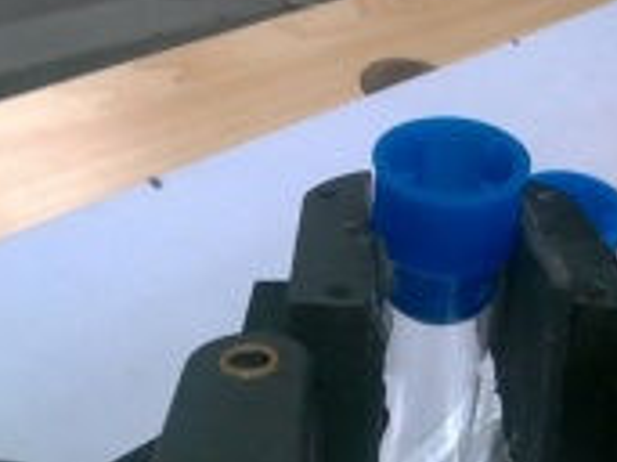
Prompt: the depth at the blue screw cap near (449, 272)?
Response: 9.4 centimeters

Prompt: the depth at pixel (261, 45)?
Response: 40.2 centimeters

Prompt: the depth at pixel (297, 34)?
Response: 41.2 centimeters

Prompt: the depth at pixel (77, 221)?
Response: 27.3 centimeters

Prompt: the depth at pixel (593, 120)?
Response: 34.2 centimeters

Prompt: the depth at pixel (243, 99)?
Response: 36.8 centimeters

